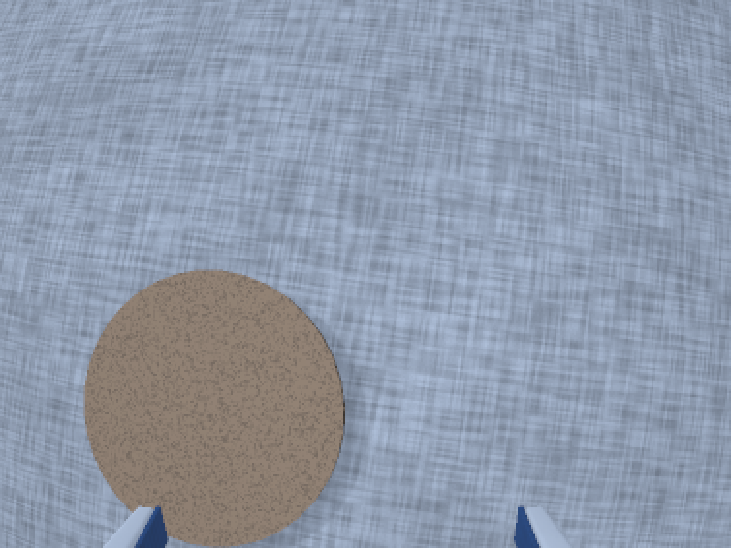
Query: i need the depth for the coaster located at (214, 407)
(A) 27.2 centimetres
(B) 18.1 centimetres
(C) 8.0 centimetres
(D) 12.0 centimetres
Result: B
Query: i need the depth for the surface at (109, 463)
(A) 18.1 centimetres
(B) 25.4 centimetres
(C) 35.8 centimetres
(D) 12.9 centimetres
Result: A
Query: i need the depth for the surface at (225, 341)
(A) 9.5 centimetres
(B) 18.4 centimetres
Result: B
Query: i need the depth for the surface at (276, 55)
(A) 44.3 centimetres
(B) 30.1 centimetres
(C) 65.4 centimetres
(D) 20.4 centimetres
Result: D
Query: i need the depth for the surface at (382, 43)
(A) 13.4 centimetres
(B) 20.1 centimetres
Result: B
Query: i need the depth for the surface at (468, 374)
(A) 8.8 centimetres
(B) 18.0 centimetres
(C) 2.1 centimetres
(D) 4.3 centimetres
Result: B
